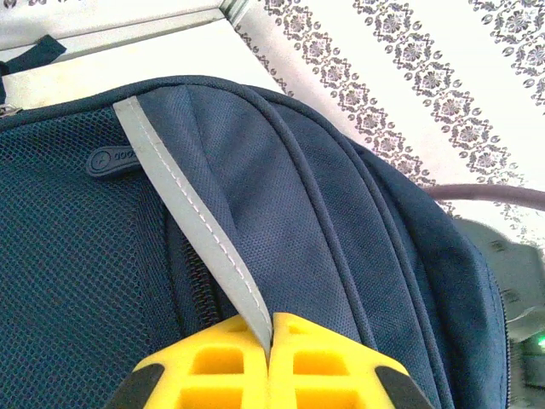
Question: depth of the spot at <32, 248>
Answer: 9.8 cm

Question: depth of the spot at <272, 158>
Answer: 12.5 cm

Question: depth of the spot at <295, 395>
Answer: 5.5 cm

Question: depth of the spot at <286, 373>
Answer: 6.1 cm

